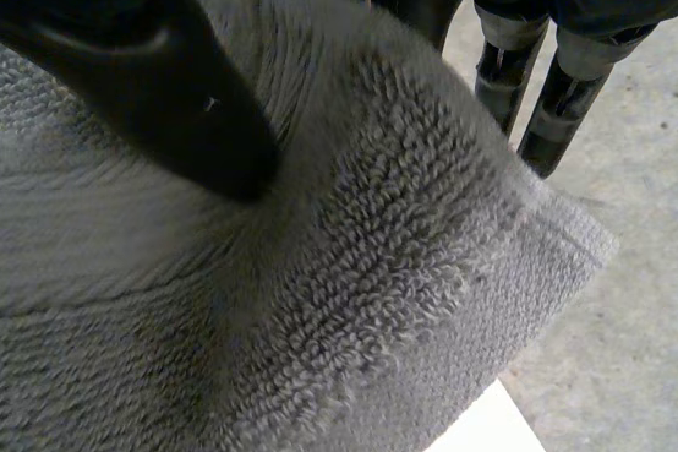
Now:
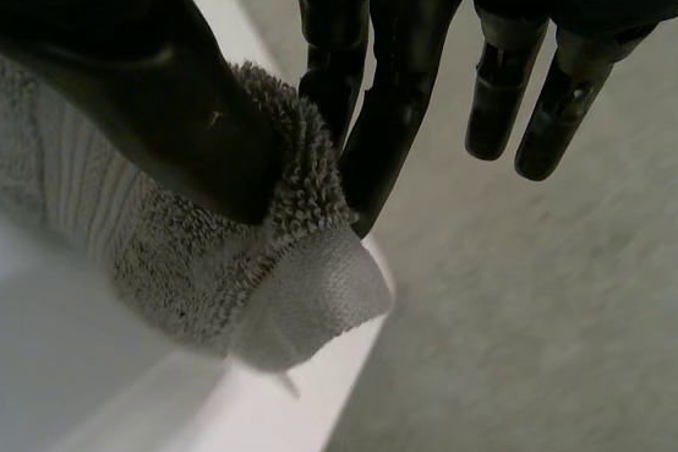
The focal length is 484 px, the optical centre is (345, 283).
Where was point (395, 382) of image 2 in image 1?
out of view
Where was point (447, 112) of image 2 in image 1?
[633, 292]
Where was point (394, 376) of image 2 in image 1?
out of view
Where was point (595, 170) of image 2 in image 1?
out of view
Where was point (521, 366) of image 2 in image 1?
out of view
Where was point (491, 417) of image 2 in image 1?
out of view
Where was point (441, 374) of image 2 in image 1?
out of view
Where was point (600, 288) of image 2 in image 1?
out of view
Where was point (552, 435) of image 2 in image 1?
out of view
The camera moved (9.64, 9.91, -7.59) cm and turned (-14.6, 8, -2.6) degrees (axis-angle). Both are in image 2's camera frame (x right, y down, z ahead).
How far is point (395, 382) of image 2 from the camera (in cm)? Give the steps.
In image 1: out of view, so can't triangulate
Depth by eye ≈ 72.7 cm
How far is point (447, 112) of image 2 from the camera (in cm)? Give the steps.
In image 1: (633, 292)
Lens distortion: small
Without the rotation = (633, 292) rotated by (14.6, -8, 2.6) degrees = (555, 181)
Disparity in x = 555 − 447 = 108 px
Pixels from centre = 555 − 345 = 210 px
Depth = (focal length × move right − pixels from centre × move ahead) ÷ disparity = (484 × 9.64 − 210 × (-7.59)) ÷ 108 = (4665.76 − (-1593.9)) ÷ 108 = 6259.66 ÷ 108 = 58.0 cm
